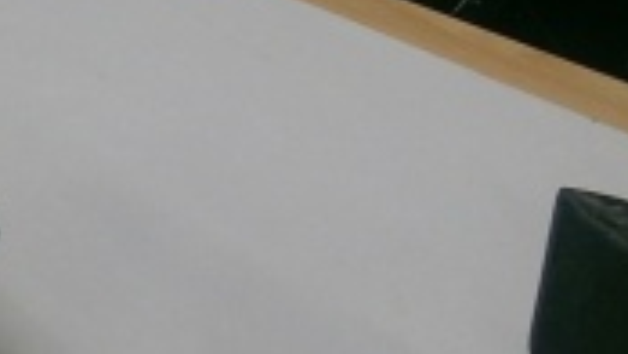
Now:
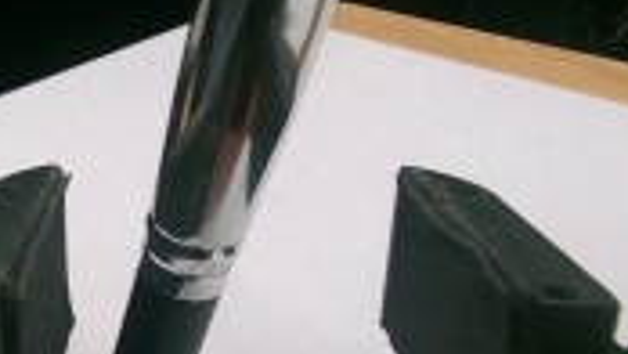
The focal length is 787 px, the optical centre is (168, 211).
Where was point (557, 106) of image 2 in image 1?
[349, 39]
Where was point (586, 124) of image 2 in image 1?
[370, 59]
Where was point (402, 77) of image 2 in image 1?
out of view
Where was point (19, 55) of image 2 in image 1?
out of view
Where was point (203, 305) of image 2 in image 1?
moved
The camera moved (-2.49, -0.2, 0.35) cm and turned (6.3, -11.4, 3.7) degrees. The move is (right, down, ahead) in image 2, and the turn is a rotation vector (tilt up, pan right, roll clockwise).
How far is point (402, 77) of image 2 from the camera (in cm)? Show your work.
In image 1: out of view, so can't triangulate
Depth ≈ 46.5 cm
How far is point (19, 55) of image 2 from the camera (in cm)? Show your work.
In image 1: out of view, so can't triangulate
Depth ≈ 123.6 cm
